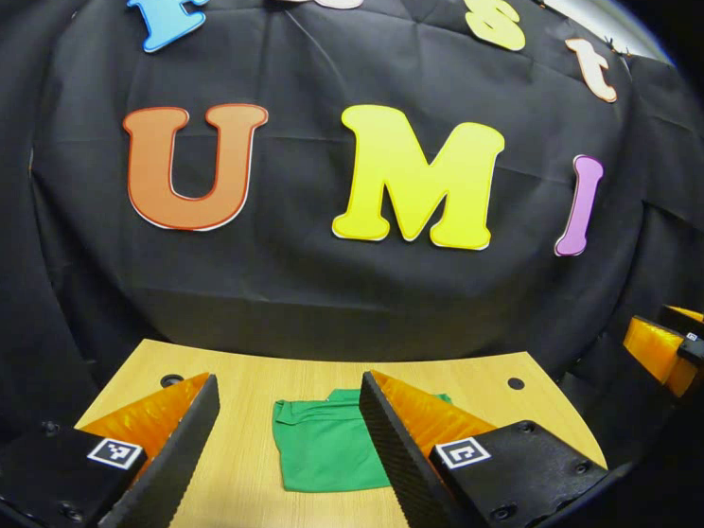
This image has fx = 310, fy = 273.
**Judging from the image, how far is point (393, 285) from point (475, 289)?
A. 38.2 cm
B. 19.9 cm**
B

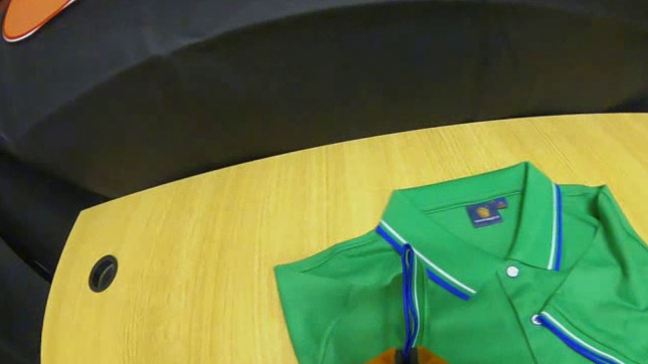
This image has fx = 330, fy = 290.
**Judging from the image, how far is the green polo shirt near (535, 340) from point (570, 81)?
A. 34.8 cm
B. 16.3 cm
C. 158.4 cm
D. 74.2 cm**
A

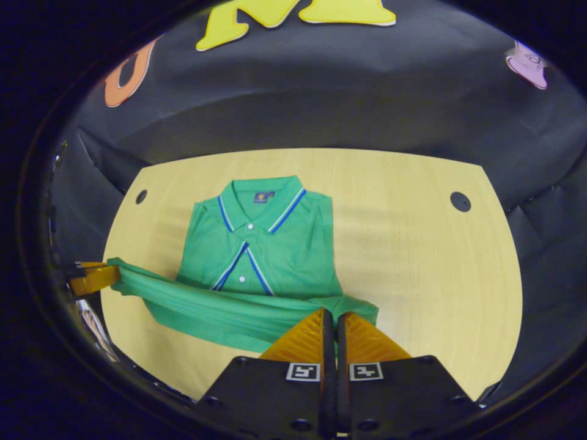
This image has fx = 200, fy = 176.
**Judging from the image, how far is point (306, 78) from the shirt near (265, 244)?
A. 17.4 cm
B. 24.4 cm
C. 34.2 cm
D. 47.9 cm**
C

